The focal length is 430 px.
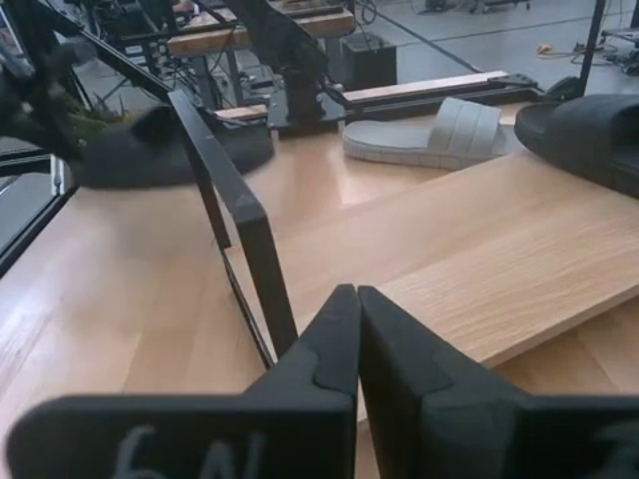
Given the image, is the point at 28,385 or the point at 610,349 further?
the point at 28,385

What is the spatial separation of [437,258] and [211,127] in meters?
0.50

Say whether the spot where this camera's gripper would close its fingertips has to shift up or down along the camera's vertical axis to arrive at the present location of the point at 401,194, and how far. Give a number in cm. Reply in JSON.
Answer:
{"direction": "up", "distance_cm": 6.0}

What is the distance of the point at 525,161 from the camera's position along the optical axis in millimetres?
427

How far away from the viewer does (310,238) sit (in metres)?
0.36

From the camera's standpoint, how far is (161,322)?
0.37 m

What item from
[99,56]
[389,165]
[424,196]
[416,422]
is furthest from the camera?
[99,56]

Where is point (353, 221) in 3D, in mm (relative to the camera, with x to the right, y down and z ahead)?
(29, -16, 379)

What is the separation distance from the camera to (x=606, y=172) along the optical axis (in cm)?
36.1

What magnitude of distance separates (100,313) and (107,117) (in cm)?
29.9

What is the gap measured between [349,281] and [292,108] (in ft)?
1.50

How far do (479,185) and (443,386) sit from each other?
37.1 cm

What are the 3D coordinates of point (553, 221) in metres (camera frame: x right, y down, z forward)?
(0.183, -0.014, 0.340)

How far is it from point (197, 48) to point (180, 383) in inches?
70.24

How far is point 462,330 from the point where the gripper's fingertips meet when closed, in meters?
0.17

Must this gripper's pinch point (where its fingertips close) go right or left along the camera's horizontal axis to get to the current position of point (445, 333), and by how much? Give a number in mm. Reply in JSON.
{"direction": "right", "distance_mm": 65}

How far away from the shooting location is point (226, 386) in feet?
0.99

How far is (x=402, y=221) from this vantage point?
36.9 cm

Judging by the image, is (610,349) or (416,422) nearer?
(416,422)

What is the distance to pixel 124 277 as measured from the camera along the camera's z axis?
42.7 centimetres

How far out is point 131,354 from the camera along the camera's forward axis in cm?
33.9

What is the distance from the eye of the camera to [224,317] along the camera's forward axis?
1.186 ft

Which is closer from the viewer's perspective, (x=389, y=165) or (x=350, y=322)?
(x=350, y=322)

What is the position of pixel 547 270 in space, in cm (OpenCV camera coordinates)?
(15.5, 2.1, 29.4)

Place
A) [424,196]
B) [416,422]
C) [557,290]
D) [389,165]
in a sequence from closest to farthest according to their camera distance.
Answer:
1. [416,422]
2. [557,290]
3. [424,196]
4. [389,165]

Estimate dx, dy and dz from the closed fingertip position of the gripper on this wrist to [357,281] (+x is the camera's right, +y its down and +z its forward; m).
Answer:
(0.017, 0.012, 0.202)

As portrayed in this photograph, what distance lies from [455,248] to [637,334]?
0.433 feet
